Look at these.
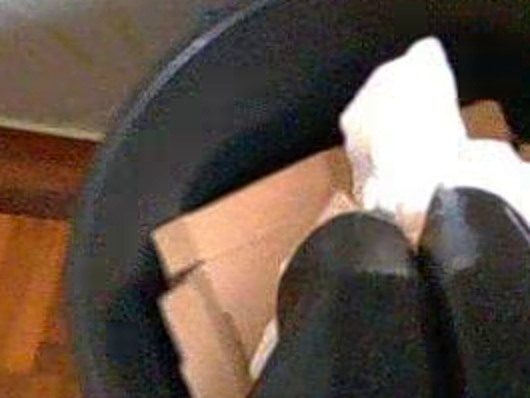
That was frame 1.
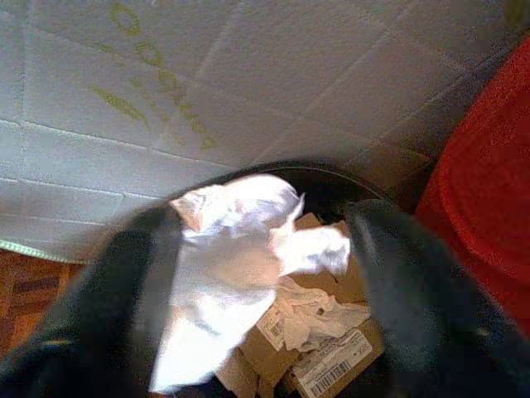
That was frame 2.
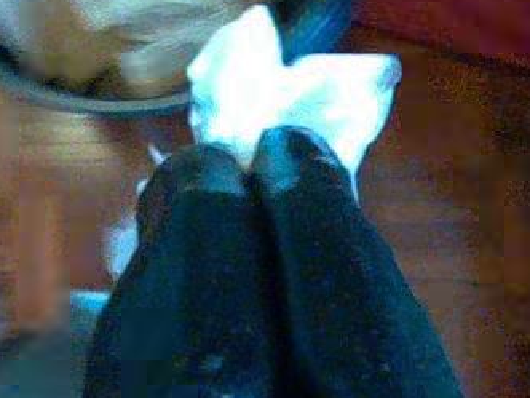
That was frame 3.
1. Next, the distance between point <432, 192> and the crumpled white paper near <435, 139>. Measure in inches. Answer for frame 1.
0.7 in
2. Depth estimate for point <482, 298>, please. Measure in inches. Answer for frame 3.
26.8 in
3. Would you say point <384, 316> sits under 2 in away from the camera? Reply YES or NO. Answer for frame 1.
NO
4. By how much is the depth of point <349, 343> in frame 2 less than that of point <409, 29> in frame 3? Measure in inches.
9.1 in
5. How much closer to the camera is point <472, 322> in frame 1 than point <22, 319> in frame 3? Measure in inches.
22.1 in
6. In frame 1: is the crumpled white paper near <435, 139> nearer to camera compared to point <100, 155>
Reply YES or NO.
YES
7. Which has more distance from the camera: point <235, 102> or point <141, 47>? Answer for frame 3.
Point <141, 47>
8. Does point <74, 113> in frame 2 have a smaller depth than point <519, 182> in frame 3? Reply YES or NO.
YES
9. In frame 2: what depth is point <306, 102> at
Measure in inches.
11.8 in
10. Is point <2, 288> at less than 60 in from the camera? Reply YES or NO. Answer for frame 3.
YES
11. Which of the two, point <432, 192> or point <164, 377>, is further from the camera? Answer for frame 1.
Point <164, 377>
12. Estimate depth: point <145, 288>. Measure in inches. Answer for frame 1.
16.9 in
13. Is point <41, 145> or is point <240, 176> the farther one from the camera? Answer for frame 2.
Point <240, 176>
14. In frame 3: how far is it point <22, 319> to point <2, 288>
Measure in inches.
1.4 in
